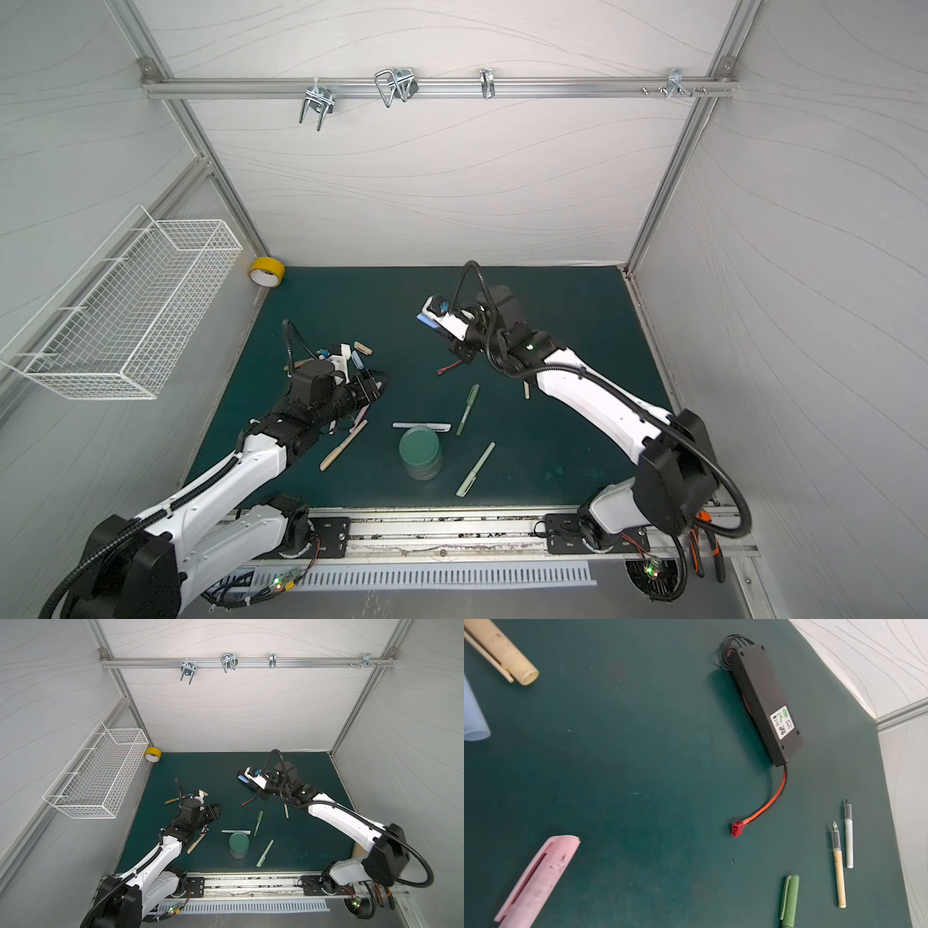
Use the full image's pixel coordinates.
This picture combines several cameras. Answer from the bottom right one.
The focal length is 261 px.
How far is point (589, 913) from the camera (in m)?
0.172
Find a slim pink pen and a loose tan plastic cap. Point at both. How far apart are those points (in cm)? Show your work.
Slim pink pen: pixel (515, 920), depth ≈ 13.8 cm
Loose tan plastic cap: pixel (487, 634), depth ≈ 15.6 cm
Difference in the image plane ≈ 15.6 cm
Depth difference = 15.6 - 13.8 = 1.8 cm
Total distance = √(difference in the image plane² + depth difference²) = √(15.6² + 1.8²) = 15.7 cm
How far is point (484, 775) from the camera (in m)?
0.150
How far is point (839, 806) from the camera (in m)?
0.471
